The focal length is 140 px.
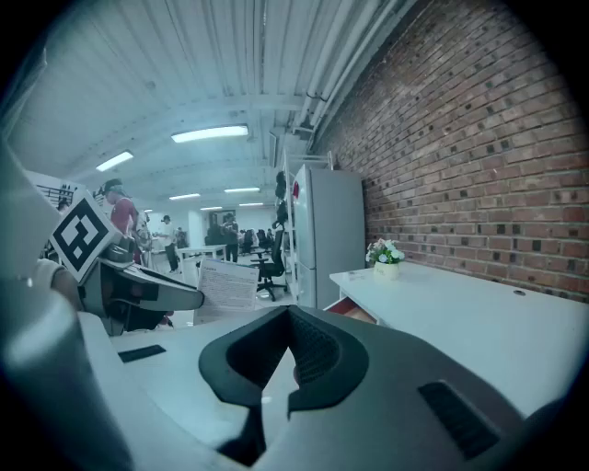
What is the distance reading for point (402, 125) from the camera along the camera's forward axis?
0.650m

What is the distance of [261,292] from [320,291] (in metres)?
1.374

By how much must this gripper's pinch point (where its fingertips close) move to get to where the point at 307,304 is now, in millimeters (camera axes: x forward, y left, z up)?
(1081, -140, -569)

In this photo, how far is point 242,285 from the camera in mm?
194

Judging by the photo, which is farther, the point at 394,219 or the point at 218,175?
the point at 218,175

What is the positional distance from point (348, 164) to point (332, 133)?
62.9 cm

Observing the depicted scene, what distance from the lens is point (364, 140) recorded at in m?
1.059

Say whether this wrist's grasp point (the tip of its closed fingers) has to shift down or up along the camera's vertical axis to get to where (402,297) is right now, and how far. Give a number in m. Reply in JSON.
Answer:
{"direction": "down", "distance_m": 0.174}

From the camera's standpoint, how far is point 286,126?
203.4 centimetres

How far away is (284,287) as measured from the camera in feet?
7.222

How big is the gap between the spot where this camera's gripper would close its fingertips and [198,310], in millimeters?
151

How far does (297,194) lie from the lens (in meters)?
1.257

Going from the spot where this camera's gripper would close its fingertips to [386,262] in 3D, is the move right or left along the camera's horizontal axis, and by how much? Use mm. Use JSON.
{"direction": "right", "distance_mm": 442}

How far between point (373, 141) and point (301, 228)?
102.0 cm

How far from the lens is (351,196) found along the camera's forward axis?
1.120m

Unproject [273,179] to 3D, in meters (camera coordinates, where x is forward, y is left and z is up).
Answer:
(3.895, 0.573, 1.659)

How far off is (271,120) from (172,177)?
3264 mm

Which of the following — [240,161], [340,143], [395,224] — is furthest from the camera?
[240,161]

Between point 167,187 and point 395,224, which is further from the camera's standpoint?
point 167,187

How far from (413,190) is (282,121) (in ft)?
7.388

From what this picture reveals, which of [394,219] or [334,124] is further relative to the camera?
[334,124]

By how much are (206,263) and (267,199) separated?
4172mm

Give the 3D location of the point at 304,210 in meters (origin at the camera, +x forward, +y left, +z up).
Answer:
(1.134, -0.090, 0.215)

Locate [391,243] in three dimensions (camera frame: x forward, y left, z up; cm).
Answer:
(58.5, -47.3, -3.5)

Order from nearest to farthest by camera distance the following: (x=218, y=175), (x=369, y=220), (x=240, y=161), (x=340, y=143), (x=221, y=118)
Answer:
(x=369, y=220)
(x=340, y=143)
(x=221, y=118)
(x=240, y=161)
(x=218, y=175)

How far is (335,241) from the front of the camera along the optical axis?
1.110 meters

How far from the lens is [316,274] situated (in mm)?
1093
